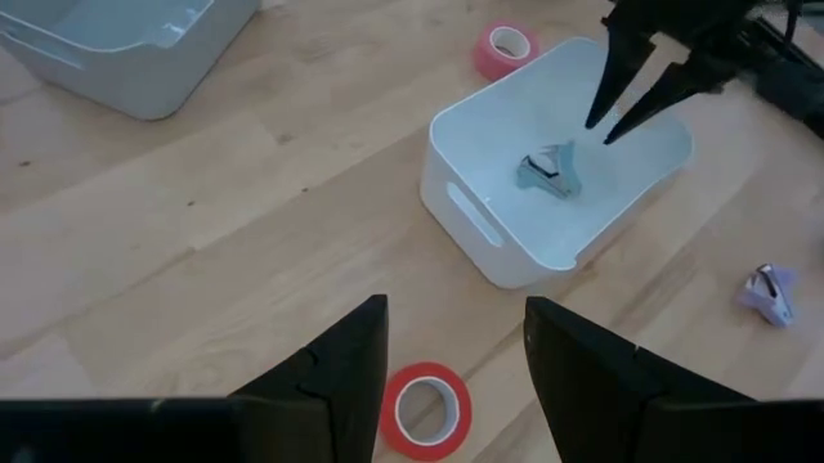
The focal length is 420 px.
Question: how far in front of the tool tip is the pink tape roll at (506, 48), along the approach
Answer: Approx. 376 millimetres.

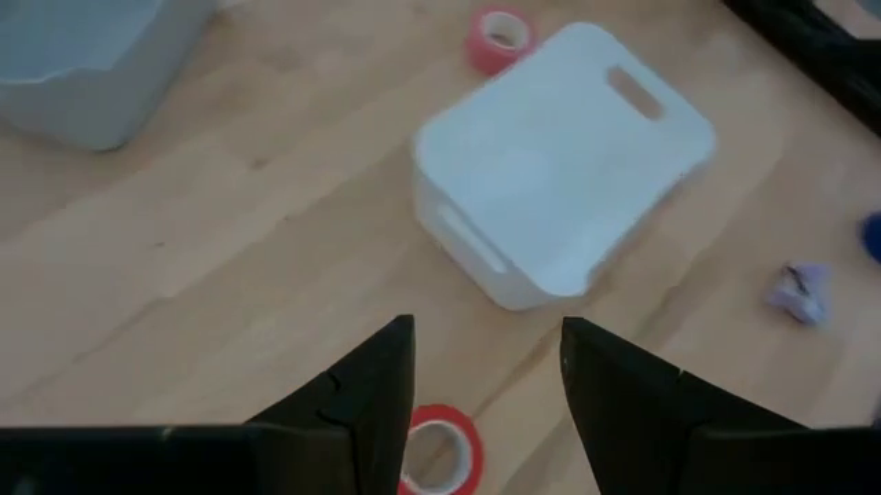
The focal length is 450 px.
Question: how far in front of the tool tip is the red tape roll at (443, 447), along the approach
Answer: Approx. 130 millimetres.

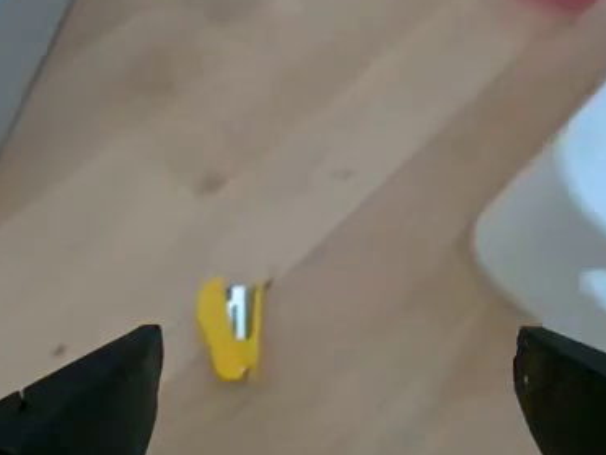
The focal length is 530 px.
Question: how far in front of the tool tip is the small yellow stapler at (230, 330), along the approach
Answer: Approx. 78 millimetres.

